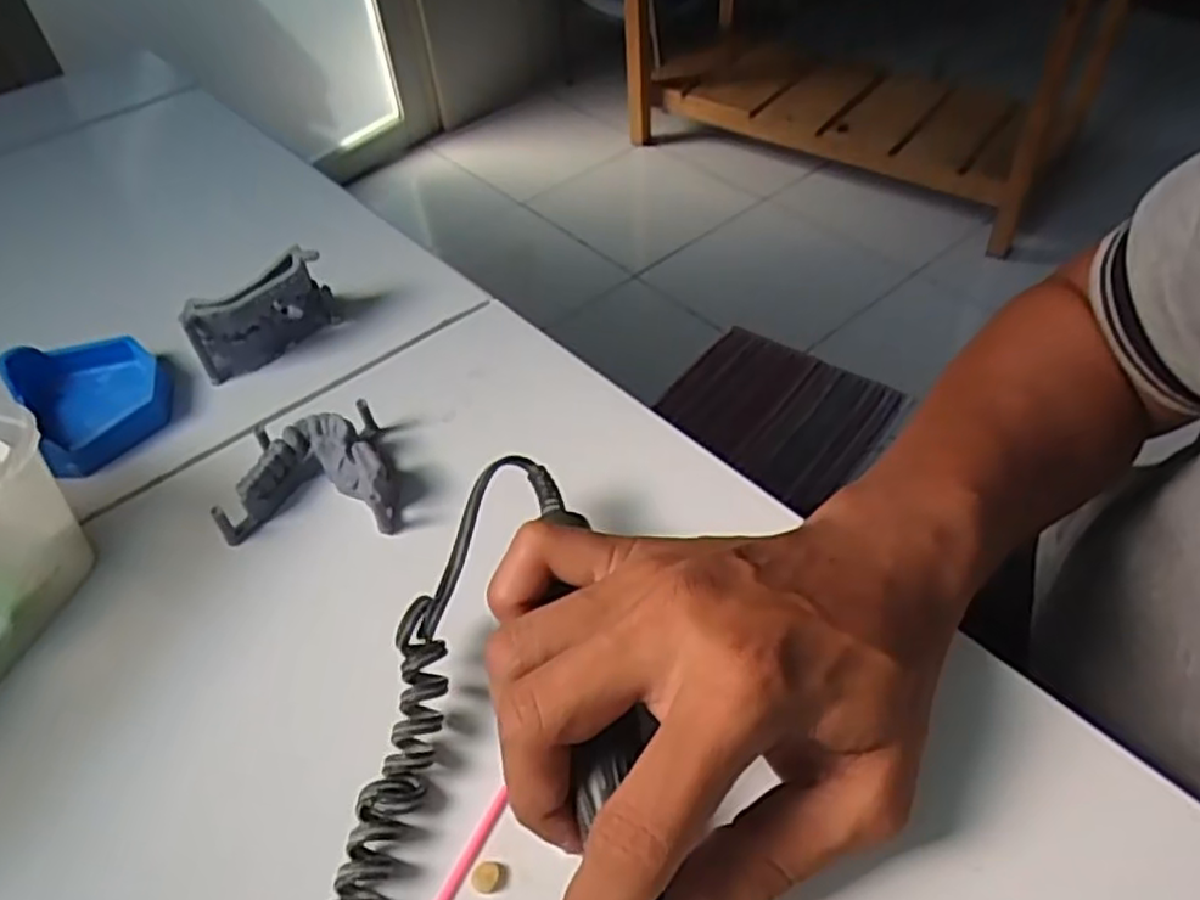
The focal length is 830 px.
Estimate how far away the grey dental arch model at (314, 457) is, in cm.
35.6
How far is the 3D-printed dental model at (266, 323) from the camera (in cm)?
41.9
